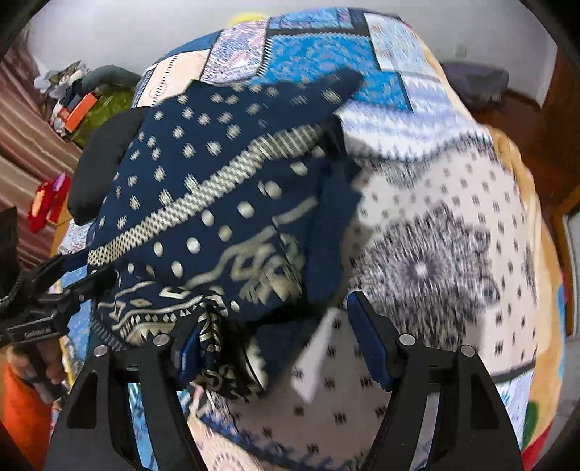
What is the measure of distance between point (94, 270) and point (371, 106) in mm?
323

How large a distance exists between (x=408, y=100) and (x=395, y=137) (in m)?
0.10

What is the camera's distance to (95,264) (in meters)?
0.15

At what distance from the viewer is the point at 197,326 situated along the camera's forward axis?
8.3cm

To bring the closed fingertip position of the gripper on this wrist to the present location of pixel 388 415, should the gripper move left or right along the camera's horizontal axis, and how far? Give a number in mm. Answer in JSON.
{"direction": "right", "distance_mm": 28}

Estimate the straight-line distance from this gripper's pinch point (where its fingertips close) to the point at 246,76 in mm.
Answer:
381

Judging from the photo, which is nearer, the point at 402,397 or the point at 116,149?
the point at 402,397

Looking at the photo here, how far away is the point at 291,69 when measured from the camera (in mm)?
288

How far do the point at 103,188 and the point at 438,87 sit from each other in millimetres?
505

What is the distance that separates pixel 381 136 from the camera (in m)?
0.18

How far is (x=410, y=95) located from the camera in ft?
0.72

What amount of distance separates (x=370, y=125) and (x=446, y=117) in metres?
0.10

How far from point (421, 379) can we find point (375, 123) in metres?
0.22

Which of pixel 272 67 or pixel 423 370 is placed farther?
pixel 272 67

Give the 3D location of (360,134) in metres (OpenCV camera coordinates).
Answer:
(0.074, -0.101, 0.189)

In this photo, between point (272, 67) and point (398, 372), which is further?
point (272, 67)

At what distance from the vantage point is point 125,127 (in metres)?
0.30

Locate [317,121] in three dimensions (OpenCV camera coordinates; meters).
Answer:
(0.024, -0.082, 0.140)

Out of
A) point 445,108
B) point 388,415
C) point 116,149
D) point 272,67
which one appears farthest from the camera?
point 272,67

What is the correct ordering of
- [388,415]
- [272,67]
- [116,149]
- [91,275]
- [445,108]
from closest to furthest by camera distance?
[388,415]
[91,275]
[445,108]
[116,149]
[272,67]

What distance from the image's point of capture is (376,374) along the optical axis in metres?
0.07

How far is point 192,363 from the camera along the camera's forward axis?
69 millimetres

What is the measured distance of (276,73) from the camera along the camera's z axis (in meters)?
0.29

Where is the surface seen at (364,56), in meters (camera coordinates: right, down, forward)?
(0.139, -0.311, 0.264)

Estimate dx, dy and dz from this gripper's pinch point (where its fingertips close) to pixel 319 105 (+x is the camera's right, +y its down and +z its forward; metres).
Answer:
(0.026, -0.137, 0.014)

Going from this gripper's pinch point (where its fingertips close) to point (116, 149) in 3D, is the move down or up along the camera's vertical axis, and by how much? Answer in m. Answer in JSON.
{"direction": "up", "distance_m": 0.183}

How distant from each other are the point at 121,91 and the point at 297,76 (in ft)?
5.31
